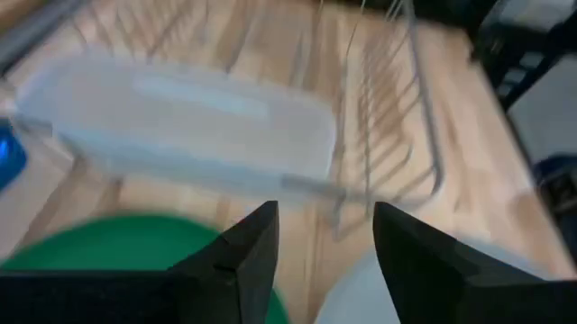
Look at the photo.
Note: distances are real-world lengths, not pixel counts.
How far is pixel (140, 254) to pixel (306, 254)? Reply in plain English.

The estimated distance from pixel (306, 254) to pixel (140, 254) is 16.1 centimetres.

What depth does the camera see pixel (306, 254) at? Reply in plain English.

From the look of it, pixel (306, 254) is 30.1 centimetres from the camera.

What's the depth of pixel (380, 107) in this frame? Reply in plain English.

Pixel (380, 107) sits 44.9 centimetres from the camera.

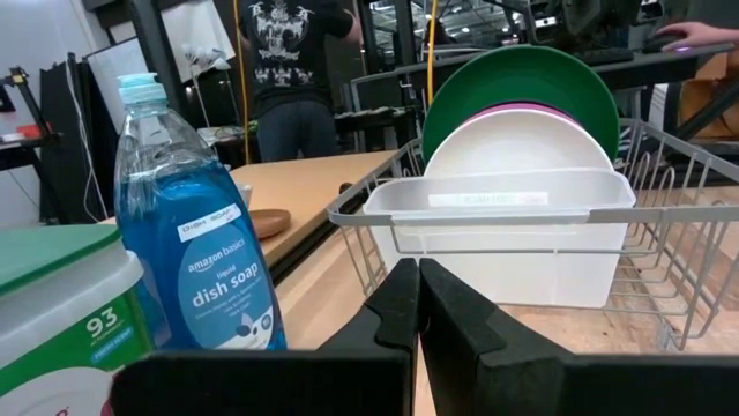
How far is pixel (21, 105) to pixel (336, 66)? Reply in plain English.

The estimated distance from pixel (336, 66) to pixel (21, 105) is 212.4 centimetres.

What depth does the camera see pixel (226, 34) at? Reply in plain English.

From the look of it, pixel (226, 34) is 353.2 centimetres from the camera.

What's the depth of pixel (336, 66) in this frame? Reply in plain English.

Pixel (336, 66) sits 315.6 centimetres from the camera.

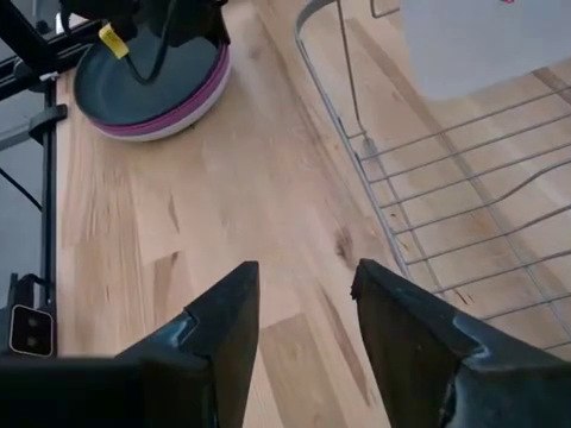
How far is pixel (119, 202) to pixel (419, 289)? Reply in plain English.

The estimated distance from pixel (419, 289) to pixel (119, 202) is 39.8 centimetres.

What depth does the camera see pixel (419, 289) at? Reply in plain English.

From the look of it, pixel (419, 289) is 8.4 centimetres from the camera.

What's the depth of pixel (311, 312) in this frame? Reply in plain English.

Pixel (311, 312) sits 31.5 centimetres from the camera.

